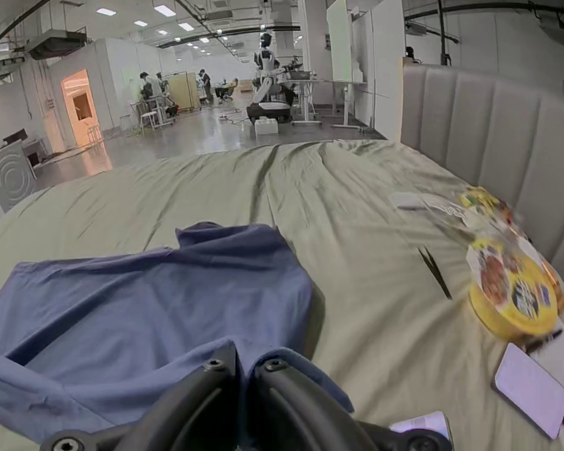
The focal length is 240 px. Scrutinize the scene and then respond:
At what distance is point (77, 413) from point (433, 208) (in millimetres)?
707

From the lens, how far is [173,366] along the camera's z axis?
19.4cm

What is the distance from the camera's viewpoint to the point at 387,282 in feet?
1.109

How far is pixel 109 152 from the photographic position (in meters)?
3.772

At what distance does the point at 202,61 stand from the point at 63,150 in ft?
16.449

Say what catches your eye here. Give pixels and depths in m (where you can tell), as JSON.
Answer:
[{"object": "padded headboard", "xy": [546, 166]}, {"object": "lit phone", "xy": [530, 389]}, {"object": "yellow snack pack", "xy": [510, 295]}, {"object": "shirt", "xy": [144, 298], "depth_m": 0.308}]

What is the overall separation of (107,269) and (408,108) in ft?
3.673

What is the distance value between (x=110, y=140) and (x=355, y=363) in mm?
6939

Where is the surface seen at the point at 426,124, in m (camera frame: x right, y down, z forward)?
(0.544, -0.379, 0.774)

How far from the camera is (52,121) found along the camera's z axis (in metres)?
4.605

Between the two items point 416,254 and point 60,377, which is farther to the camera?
point 416,254

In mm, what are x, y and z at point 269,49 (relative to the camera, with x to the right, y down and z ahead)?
(-90, -2813, 3283)

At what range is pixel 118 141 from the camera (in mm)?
4612

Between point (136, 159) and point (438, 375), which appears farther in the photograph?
point (136, 159)

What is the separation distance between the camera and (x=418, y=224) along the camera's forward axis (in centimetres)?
45.9

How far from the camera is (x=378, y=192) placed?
0.572 m

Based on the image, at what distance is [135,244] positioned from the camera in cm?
42.5

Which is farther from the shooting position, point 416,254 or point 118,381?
point 416,254
